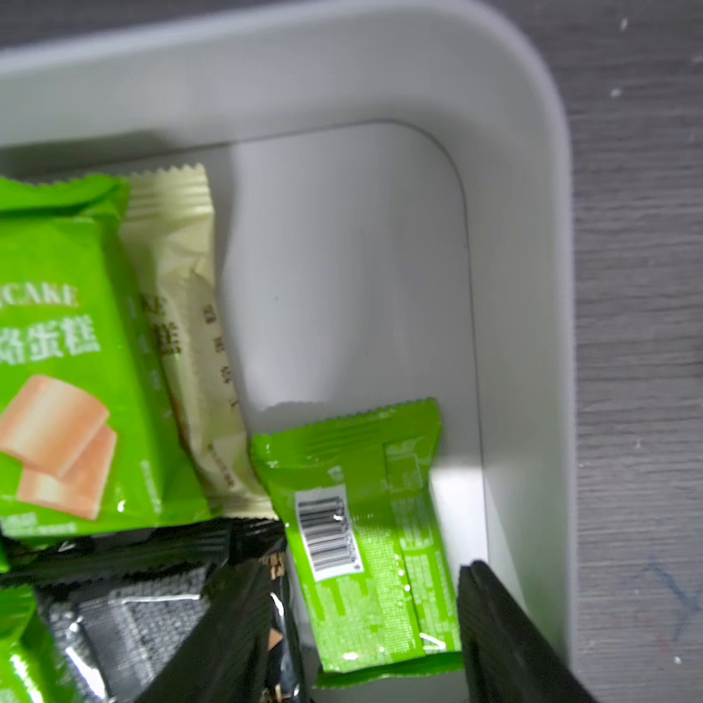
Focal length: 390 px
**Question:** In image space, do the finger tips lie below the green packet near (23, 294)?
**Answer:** Yes.

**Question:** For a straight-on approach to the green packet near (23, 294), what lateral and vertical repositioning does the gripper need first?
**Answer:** Centering the claw on the green packet near (23, 294) means moving it 6.8 centimetres left and 6.4 centimetres up.

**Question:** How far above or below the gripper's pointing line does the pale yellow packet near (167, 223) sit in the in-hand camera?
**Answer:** The gripper-frame vertical offset from the gripper line to the pale yellow packet near (167, 223) comes out to 7.3 centimetres up.

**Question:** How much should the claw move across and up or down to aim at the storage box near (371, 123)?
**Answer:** Depth aside, aligning with the storage box needs a move of 0.3 centimetres left and 9.2 centimetres up.

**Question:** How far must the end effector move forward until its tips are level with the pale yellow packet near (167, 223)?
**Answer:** For the fingertips to be even with the pale yellow packet near (167, 223), the arm must advance 2.7 centimetres.

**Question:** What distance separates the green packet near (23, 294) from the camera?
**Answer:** The camera sees the green packet near (23, 294) at a depth of 7.5 centimetres.

